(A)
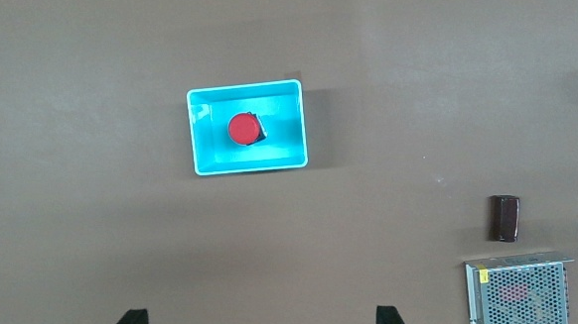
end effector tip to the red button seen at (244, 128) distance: 33.6 centimeters
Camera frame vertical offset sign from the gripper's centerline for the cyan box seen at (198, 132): Up
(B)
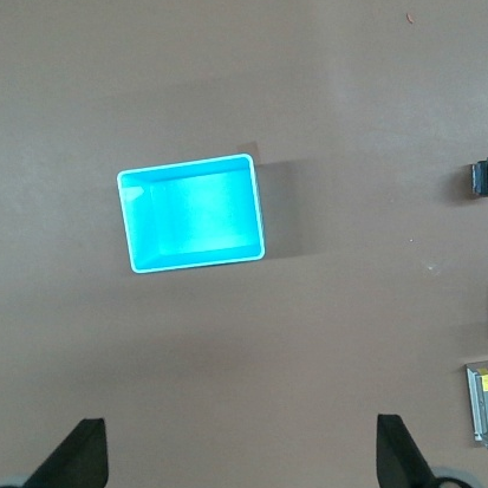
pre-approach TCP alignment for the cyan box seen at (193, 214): Left 8.6 centimeters and up 7.6 centimeters
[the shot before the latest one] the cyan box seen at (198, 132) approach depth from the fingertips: 35.7 centimeters
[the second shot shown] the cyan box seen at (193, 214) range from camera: 55.1 centimeters
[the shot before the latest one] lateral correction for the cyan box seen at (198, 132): Left
